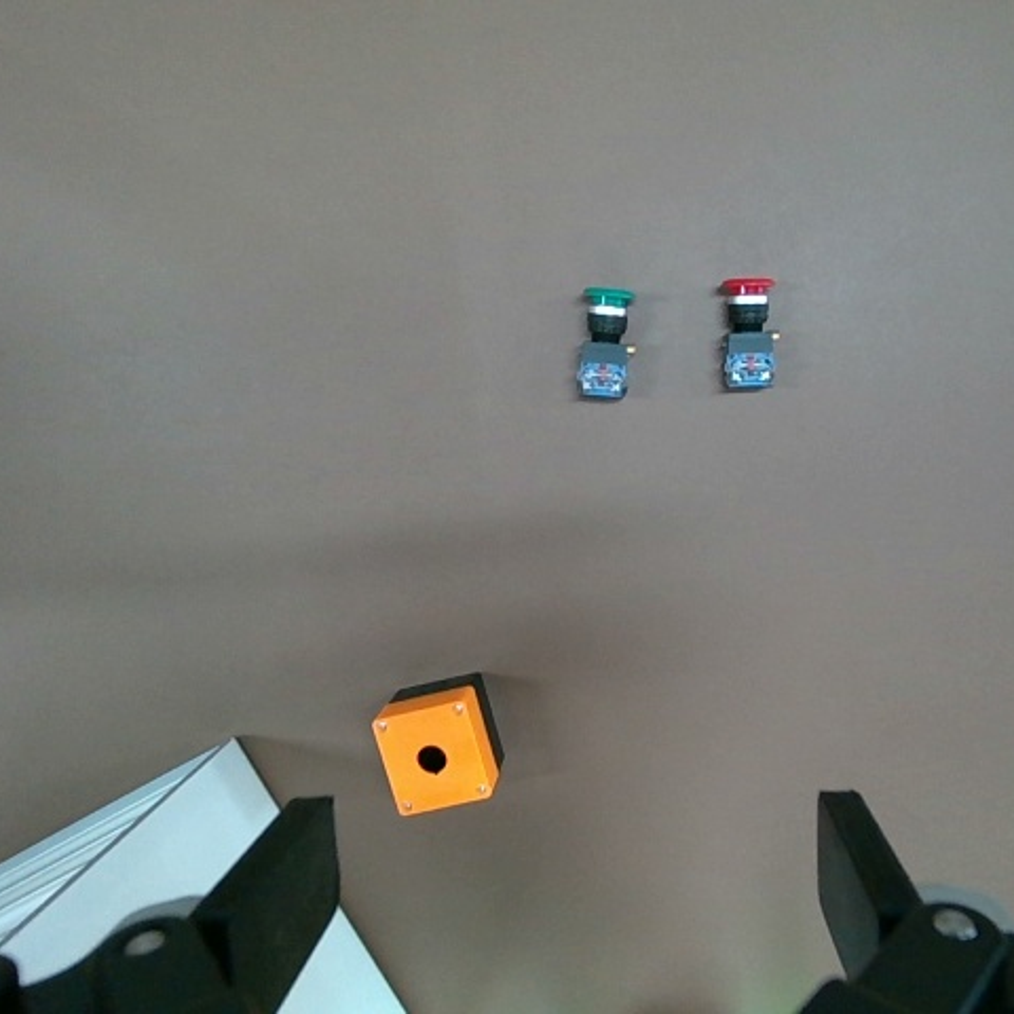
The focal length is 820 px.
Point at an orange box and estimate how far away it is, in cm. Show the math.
Position in the image: (440, 742)
Edge pixels: (424, 692), (450, 807)
Span in the image = √((450 − 424)² + (807 − 692)²) = 118 px
Physical span ≈ 8.8 cm
Depth = focal length × physical span / span in the image = 820 × 8.8 / 118 = 61.2 cm
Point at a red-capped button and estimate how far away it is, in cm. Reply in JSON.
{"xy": [748, 328], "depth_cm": 60.0}
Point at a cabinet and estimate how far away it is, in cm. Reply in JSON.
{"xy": [140, 867], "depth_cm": 51.1}
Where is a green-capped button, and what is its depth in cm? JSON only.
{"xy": [607, 336], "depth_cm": 60.3}
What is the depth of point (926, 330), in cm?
61.1
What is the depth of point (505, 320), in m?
0.615
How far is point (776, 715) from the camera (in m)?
0.662
